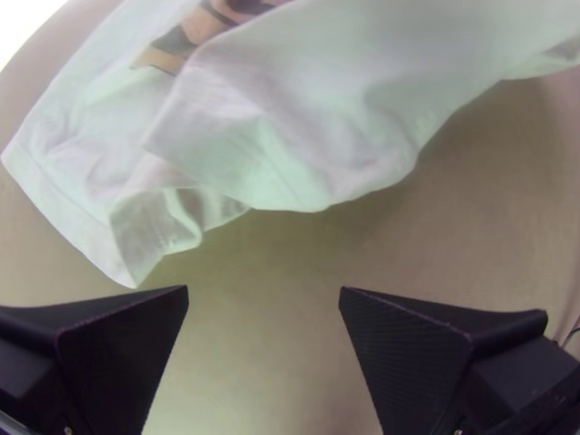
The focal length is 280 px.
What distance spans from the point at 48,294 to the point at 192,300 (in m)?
0.156

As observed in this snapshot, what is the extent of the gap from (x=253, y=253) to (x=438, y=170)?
0.159 meters

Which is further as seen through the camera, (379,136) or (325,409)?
(325,409)

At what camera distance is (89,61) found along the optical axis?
0.616 ft

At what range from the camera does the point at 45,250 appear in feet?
0.599

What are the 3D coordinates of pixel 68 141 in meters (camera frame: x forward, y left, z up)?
(0.186, 0.198, 0.071)

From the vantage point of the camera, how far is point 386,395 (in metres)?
0.068

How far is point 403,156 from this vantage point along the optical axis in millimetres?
160

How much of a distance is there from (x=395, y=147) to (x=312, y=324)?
13.4 cm

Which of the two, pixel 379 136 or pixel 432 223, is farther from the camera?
pixel 432 223

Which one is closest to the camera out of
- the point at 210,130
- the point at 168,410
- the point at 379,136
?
the point at 210,130

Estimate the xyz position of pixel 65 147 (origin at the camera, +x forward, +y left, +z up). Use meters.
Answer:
(0.185, 0.201, 0.066)

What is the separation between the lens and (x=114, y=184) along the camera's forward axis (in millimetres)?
181

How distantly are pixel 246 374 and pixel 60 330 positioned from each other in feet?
0.597

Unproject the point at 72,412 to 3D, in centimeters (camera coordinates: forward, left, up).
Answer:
(3.4, 4.5, -4.2)

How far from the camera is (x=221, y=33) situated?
0.162m

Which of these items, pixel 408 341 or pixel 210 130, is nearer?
pixel 408 341

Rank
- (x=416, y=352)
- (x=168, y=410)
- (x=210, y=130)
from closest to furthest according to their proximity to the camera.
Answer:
(x=416, y=352)
(x=210, y=130)
(x=168, y=410)

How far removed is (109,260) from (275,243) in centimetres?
12.7

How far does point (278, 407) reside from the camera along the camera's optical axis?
19.0 centimetres

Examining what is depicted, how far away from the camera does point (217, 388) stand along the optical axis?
0.616ft

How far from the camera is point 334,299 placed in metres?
0.194

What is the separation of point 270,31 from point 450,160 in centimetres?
17.0
